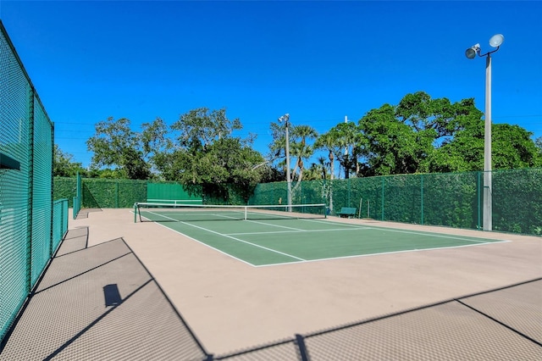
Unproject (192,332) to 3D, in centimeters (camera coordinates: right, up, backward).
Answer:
(-76, -147, -343)

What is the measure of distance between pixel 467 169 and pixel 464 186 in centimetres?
1281

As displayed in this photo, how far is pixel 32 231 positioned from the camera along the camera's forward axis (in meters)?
4.77

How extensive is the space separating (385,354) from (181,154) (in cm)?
3070

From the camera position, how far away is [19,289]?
4.17 m

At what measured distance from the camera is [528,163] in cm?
2639

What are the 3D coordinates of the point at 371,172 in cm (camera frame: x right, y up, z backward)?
(892, 71, -3142)

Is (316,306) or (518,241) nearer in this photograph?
(316,306)

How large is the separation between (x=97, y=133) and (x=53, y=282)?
3920cm

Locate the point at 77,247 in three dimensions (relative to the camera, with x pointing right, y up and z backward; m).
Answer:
(-4.68, -1.63, -8.55)

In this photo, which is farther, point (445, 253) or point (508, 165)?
point (508, 165)

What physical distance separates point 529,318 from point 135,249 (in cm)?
750

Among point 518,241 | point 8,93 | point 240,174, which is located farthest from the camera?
point 240,174

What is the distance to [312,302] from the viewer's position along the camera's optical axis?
14.4 ft

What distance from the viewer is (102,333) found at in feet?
11.1

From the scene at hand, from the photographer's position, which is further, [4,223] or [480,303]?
[480,303]

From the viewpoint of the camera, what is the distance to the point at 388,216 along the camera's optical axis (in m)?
18.5

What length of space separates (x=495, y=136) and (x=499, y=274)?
967 inches

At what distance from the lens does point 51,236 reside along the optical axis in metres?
6.90

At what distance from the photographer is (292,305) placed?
4281mm

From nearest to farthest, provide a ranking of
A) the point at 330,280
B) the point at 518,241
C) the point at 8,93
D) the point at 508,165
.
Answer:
1. the point at 8,93
2. the point at 330,280
3. the point at 518,241
4. the point at 508,165

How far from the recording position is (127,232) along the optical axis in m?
11.8

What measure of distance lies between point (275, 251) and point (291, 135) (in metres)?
33.1
